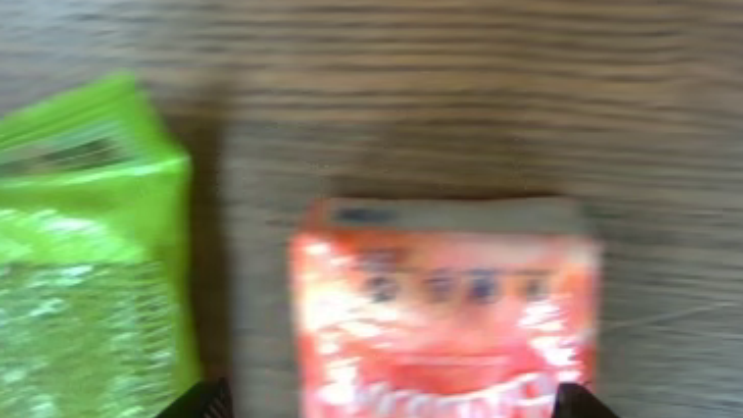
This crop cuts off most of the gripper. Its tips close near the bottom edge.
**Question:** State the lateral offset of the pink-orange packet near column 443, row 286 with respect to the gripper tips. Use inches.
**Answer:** Right 0.4 in

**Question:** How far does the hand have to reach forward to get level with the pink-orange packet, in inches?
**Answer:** Roughly 0.8 in

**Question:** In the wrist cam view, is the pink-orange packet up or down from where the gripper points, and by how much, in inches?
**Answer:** Up 0.3 in

